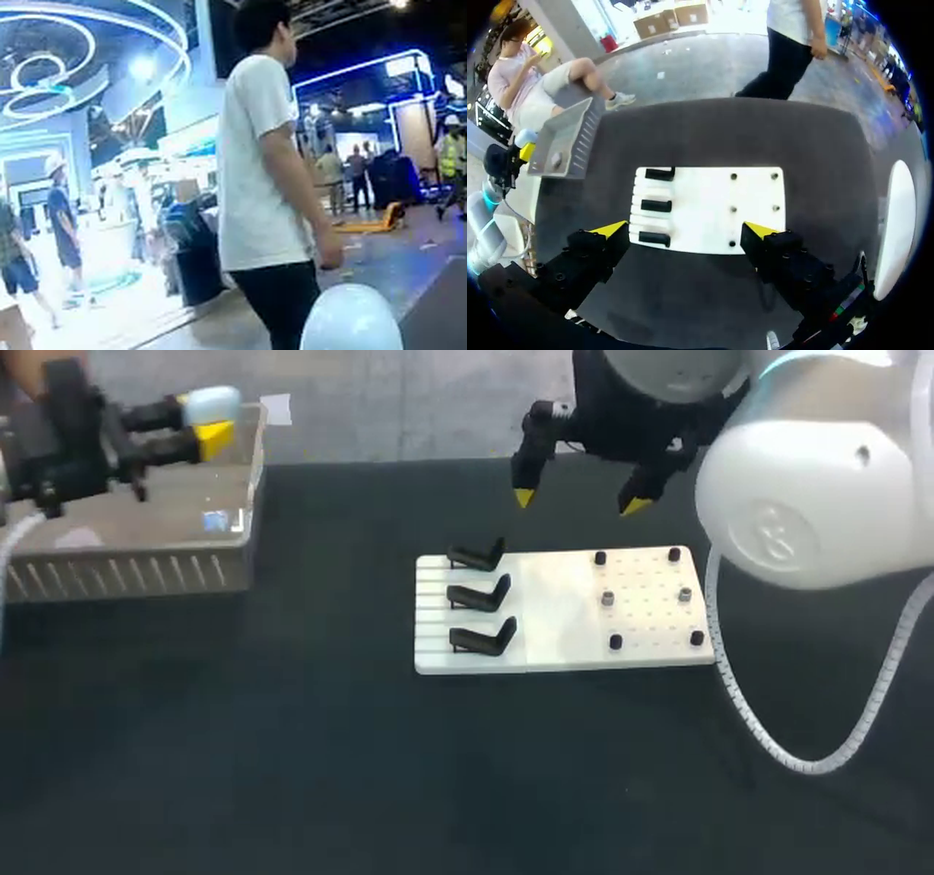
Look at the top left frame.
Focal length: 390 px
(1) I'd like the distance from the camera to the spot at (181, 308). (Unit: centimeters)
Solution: Approximately 321 cm.
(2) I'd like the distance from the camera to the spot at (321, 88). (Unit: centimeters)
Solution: Approximately 725 cm.
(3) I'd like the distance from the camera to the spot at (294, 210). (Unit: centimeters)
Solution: Approximately 110 cm.
